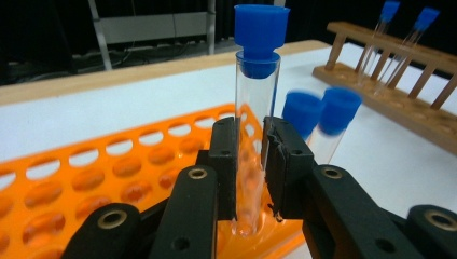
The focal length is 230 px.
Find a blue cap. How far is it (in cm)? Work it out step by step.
Location: (342, 100)
Edge pixels: (330, 135), (345, 89)
Apparent size = √((345 - 330)² + (135 - 89)²) = 48 px
Physical size ≈ 2.3 cm
Depth = focal length × physical size / apparent size = 230 × 2.3 / 48 = 11.0 cm
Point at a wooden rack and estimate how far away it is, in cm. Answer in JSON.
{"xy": [420, 116], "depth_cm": 29.8}
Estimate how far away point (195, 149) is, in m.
0.171
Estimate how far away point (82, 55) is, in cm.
185.4
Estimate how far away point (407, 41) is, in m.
0.283
